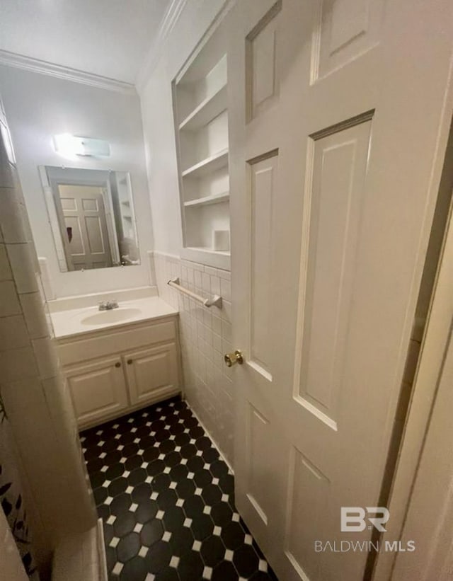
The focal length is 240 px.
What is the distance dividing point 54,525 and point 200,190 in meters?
1.70

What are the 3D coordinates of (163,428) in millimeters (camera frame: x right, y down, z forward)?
(-460, 1002, 1729)

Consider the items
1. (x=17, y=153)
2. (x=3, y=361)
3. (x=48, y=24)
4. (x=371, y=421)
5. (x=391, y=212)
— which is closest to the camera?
(x=391, y=212)

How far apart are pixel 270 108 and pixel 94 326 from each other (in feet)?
5.15

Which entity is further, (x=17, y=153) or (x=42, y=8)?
(x=17, y=153)

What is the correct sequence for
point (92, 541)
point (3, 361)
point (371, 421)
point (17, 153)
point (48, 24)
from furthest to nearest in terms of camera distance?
point (17, 153)
point (48, 24)
point (92, 541)
point (3, 361)
point (371, 421)

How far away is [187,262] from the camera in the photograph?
1495mm

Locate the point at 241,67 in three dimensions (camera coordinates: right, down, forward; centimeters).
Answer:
(4, -62, 66)

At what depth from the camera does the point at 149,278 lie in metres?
2.13

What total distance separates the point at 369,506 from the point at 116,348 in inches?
61.0

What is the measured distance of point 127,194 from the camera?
1934mm

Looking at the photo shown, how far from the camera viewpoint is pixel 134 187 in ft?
6.38

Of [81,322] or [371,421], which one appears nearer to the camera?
[371,421]

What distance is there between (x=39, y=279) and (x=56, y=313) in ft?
3.81

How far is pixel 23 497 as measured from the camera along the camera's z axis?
83cm

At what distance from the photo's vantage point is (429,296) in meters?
0.42

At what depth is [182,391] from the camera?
197 cm

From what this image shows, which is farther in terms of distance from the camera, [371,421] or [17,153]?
[17,153]

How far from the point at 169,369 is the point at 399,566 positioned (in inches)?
62.7

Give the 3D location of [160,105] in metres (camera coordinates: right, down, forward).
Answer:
(-0.42, -1.17, 1.51)

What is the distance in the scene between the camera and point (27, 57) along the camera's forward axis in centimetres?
143

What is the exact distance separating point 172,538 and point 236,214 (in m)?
1.49

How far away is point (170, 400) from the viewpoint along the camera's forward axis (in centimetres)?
199
